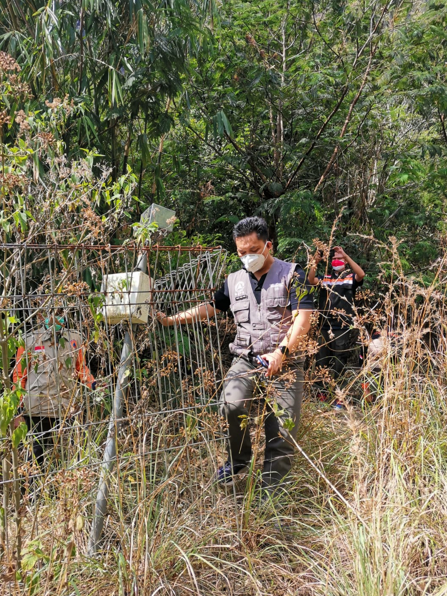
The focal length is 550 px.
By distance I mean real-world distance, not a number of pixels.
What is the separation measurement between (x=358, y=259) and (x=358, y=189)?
2.95 feet

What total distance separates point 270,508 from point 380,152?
5.18 meters

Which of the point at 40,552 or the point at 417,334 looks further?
the point at 417,334

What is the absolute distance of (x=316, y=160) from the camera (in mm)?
6401

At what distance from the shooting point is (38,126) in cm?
281

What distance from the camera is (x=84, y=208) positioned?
219cm

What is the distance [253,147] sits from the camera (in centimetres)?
631

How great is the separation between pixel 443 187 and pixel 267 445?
572 cm

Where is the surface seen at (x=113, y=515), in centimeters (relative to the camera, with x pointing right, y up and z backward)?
(-48, -96, -242)

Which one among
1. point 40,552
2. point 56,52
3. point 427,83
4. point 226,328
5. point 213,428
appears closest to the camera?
point 40,552

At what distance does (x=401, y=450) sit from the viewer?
2582 millimetres

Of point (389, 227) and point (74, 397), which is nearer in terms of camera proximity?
point (74, 397)

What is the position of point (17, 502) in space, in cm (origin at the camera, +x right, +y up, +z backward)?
(-62, -62, -166)

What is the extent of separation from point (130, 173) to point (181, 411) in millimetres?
1059

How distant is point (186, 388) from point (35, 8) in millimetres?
3307

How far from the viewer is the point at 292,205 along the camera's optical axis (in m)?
5.55

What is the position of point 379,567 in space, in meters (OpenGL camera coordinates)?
(0.53, -0.92, -1.88)

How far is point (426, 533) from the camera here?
2.21 metres

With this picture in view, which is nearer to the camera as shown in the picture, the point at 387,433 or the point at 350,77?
the point at 387,433

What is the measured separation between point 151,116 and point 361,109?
2740 millimetres

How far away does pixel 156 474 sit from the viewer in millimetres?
2668

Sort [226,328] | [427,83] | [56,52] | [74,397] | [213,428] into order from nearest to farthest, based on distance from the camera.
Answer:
[74,397] → [213,428] → [226,328] → [56,52] → [427,83]

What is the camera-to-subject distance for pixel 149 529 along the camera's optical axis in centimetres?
212
